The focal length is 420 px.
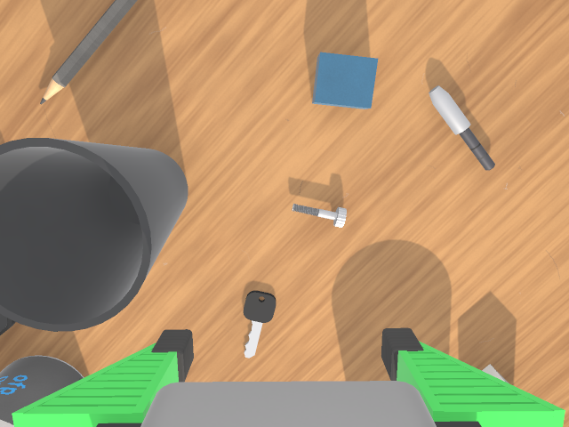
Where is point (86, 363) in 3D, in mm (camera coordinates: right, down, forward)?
(-134, 101, 281)

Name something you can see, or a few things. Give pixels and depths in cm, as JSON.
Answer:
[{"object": "pencil", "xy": [87, 46], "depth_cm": 23.0}, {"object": "key", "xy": [257, 317], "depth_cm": 27.2}, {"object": "bolt", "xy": [324, 213], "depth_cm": 25.2}, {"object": "cup", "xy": [81, 228], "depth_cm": 21.7}, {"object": "block", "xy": [344, 80], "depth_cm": 22.6}, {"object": "plug", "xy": [459, 124], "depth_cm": 24.0}]

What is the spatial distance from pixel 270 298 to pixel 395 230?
0.091m

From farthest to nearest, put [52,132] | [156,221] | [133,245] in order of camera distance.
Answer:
1. [52,132]
2. [133,245]
3. [156,221]

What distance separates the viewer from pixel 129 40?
237 millimetres

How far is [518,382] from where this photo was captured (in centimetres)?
28.8

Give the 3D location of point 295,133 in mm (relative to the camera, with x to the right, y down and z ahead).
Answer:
(7, -48, 250)

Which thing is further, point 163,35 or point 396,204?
point 396,204

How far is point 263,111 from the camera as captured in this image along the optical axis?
0.809 feet

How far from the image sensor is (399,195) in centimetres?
25.9

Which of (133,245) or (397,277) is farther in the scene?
(397,277)

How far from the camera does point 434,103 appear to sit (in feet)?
0.790

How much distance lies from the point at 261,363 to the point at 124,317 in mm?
96

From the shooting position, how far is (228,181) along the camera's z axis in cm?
25.5

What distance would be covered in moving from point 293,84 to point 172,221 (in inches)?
4.29

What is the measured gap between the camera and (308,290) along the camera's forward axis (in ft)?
0.891

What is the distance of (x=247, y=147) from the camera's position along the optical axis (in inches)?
9.89

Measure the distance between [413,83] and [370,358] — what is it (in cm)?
18.0
